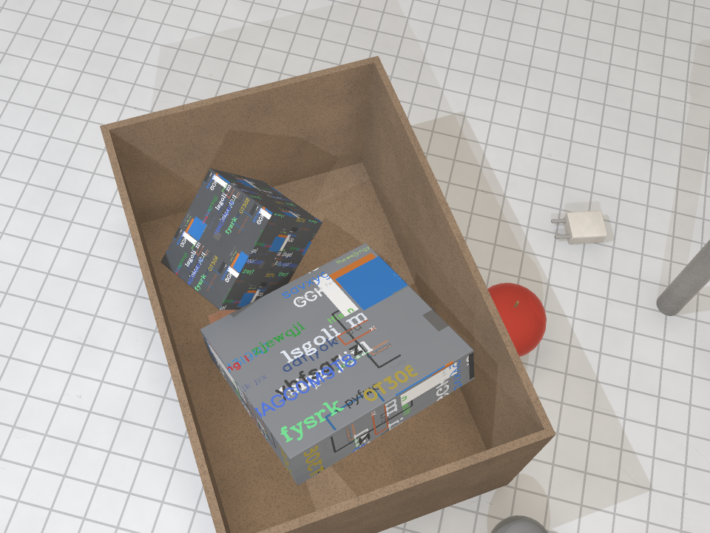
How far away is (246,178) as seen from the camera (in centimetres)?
77.3

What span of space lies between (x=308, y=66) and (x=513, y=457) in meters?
0.54

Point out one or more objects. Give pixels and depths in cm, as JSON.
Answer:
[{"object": "box", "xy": [336, 360], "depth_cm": 69.2}]

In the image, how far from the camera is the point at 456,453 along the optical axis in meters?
0.82

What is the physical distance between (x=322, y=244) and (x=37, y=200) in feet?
1.00

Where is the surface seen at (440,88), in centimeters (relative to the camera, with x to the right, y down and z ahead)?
(9.9, -20.6, 101.1)

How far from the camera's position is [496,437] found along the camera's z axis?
780mm

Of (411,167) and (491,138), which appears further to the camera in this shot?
(491,138)

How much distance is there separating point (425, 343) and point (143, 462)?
29.7cm

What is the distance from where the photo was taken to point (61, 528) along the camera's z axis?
2.528ft

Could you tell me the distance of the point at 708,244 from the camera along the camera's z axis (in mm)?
789

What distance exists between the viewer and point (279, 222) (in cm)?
71.6

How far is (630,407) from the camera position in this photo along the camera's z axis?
851mm

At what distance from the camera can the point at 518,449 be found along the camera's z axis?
0.66m

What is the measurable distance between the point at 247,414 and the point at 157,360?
0.345 feet

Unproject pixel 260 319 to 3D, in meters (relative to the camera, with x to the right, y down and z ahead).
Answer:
(-0.079, 0.044, 0.732)

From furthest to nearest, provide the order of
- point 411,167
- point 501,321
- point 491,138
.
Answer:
point 491,138, point 411,167, point 501,321

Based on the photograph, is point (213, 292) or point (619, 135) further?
point (619, 135)
